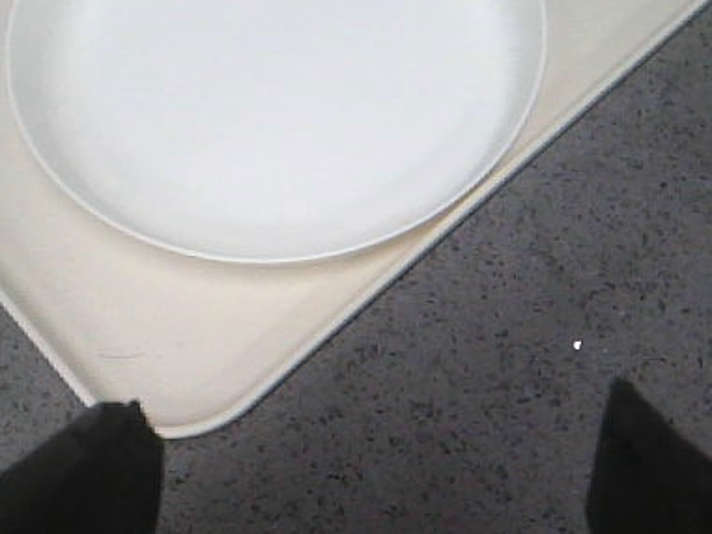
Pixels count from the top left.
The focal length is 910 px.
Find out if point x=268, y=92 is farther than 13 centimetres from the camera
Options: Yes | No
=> Yes
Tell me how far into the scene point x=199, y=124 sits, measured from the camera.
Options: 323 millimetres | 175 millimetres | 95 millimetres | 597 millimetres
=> 323 millimetres
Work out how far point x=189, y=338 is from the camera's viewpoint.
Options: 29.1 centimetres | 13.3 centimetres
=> 29.1 centimetres
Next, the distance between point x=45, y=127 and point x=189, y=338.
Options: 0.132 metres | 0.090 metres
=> 0.090 metres
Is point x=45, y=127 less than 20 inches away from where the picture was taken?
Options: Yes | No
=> Yes
